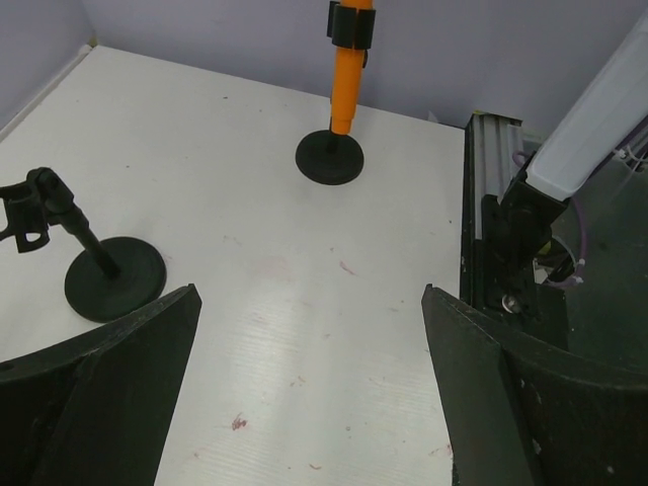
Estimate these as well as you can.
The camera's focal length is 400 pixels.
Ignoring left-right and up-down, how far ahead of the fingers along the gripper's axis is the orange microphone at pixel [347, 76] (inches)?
14.7 in

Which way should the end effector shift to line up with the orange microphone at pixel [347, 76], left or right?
Right

